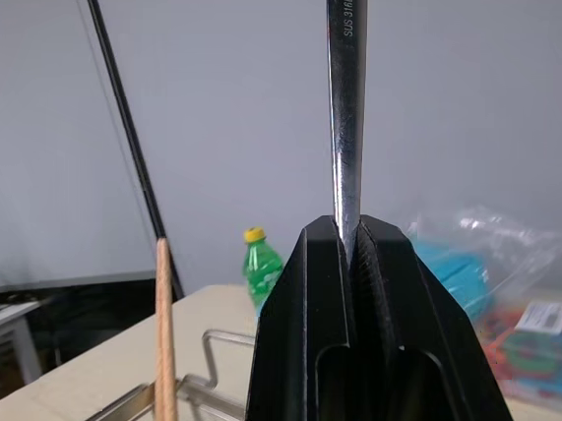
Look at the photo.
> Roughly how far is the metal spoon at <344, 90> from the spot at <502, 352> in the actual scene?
36.0 centimeters
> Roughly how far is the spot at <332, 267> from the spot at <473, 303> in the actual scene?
36.2 centimeters
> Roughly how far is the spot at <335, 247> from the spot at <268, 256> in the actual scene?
48.3 centimeters
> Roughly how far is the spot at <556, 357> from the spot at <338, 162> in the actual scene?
36.3 centimeters
